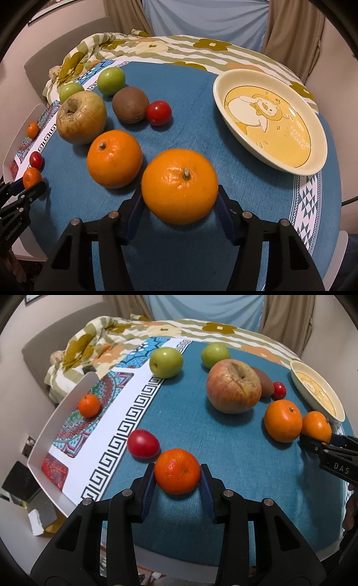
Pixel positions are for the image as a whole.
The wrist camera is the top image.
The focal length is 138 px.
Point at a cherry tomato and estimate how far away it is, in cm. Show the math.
Location: (159, 112)
Opposite edges: (148, 120), (170, 107)
Apparent size = √((170 − 148)² + (120 − 107)²) = 26 px
Physical size ≈ 3.0 cm
Distance = focal length × physical size ÷ apparent size = 138 × 3.0 ÷ 26 = 15.9 cm
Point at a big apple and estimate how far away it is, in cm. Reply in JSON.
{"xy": [80, 117], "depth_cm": 11.8}
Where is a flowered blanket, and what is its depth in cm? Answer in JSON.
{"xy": [138, 46], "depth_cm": 76.5}
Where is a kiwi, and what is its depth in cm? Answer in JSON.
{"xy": [130, 104], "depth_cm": 14.9}
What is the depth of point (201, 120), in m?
0.172
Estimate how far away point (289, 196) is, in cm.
11.8
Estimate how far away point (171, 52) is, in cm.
71.6
